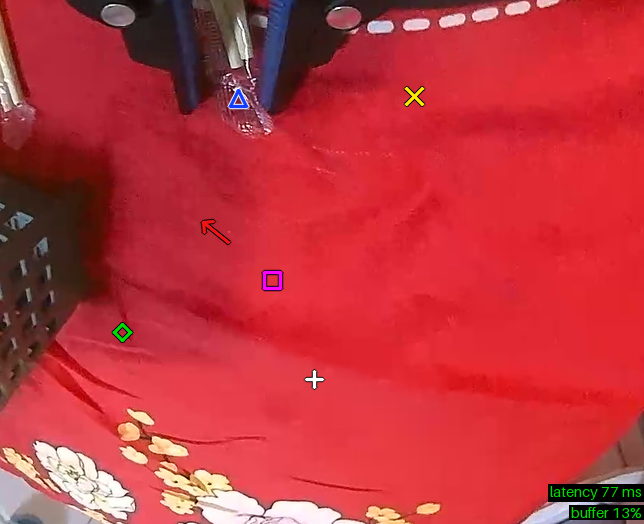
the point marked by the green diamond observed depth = 7.1 inches
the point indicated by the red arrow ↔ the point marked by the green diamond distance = 3.2 inches
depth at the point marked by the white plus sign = 6.9 inches
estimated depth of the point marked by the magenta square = 5.8 inches
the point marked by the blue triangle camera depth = 4.4 inches
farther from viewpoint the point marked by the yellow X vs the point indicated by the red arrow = The point indicated by the red arrow
